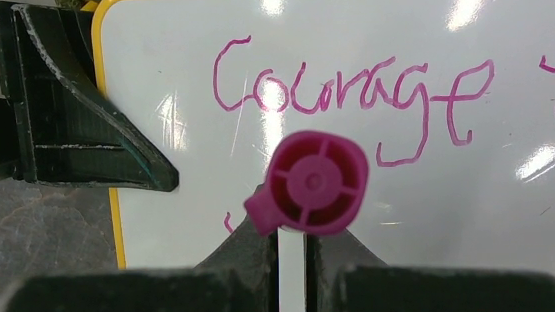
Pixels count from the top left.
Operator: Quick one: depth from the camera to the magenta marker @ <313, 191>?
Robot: 6.8 cm.
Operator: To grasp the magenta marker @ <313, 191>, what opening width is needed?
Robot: 1.8 cm.
